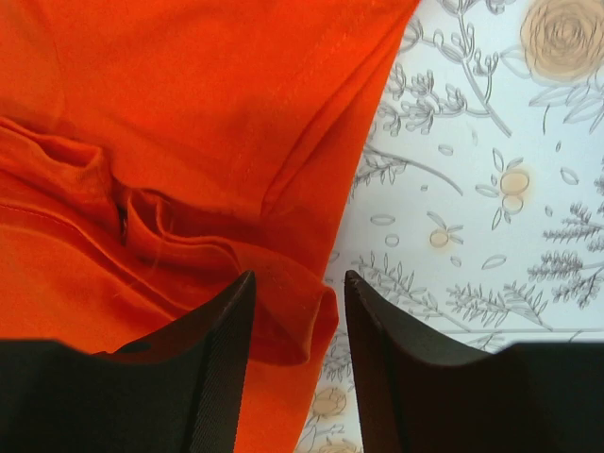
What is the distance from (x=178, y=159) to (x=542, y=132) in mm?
160

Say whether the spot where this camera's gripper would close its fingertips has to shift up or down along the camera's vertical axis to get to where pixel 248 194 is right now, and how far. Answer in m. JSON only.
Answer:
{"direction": "up", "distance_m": 0.034}

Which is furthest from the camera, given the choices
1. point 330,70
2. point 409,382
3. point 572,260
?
point 572,260

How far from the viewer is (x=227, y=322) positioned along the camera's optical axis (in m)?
0.094

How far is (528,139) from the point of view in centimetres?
16.6

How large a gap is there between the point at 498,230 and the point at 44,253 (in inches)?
8.27

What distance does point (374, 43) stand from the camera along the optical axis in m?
0.150

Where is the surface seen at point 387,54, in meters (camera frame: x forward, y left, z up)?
(0.154, -0.036, 0.074)

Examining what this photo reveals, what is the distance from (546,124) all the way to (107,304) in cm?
21.4

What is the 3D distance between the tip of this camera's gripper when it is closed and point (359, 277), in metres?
0.027

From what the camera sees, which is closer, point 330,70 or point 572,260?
point 330,70

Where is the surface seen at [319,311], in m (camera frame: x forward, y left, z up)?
(0.163, -0.008, -0.036)

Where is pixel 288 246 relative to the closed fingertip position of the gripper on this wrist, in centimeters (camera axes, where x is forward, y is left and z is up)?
(2.1, 0.5, 1.2)

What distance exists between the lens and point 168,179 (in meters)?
0.154

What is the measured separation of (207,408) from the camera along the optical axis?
0.073m

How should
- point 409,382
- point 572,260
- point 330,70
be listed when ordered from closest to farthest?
point 409,382
point 330,70
point 572,260

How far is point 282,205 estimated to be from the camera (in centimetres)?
16.5

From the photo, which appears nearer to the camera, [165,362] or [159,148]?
[165,362]

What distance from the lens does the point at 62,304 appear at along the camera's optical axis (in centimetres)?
16.9

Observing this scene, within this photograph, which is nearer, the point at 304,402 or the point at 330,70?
the point at 330,70

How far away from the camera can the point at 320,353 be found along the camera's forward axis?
0.557 ft

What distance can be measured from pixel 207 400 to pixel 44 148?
13.5 centimetres

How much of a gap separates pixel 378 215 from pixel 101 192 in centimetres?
12.3

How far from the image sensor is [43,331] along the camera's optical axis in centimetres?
18.0

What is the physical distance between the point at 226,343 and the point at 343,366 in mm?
122

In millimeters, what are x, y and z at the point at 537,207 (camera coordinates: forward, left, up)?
(172, -110, 11)

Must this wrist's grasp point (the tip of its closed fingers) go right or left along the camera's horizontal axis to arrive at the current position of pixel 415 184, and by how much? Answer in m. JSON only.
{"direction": "right", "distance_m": 0.054}
